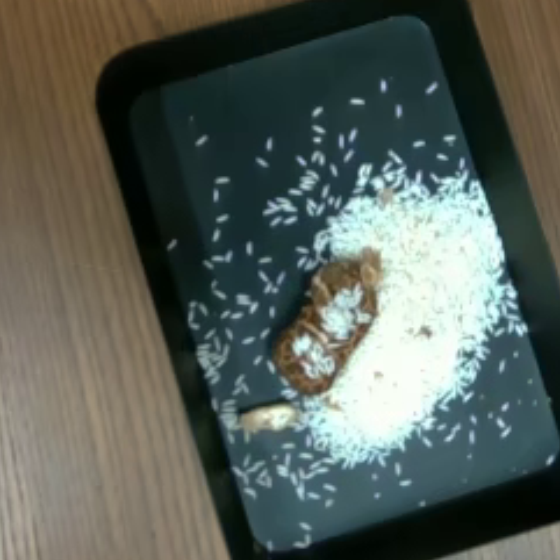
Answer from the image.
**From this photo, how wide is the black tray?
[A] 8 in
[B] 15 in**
A

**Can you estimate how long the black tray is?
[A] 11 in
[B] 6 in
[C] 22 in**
A

